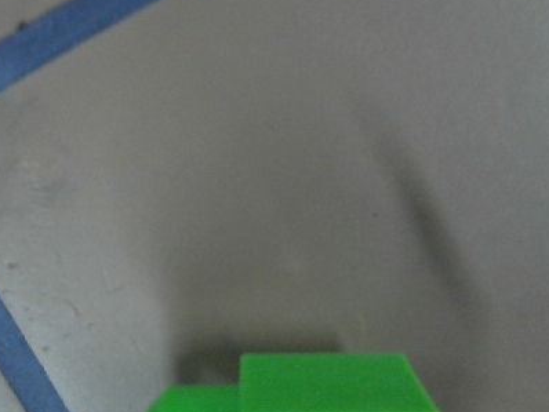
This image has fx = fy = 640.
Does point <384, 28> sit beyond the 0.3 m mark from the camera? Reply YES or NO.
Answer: NO.
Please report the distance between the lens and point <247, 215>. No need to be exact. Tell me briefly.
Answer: Along the camera's viewing axis, point <247, 215> is 0.16 m out.
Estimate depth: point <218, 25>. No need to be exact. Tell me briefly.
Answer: Point <218, 25> lies at roughly 0.15 m from the camera.
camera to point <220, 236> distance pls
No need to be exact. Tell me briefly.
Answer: The picture puts point <220, 236> at a depth of 0.16 m.
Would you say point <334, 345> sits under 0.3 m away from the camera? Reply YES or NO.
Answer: YES.
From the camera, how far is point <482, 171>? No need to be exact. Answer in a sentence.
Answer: Seen from the camera, point <482, 171> lies at a depth of 0.16 m.
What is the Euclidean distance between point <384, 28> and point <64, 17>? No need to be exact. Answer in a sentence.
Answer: A straight line from point <384, 28> to point <64, 17> would be 0.07 m long.
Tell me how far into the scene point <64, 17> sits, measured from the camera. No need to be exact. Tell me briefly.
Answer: The camera sees point <64, 17> at a depth of 0.15 m.
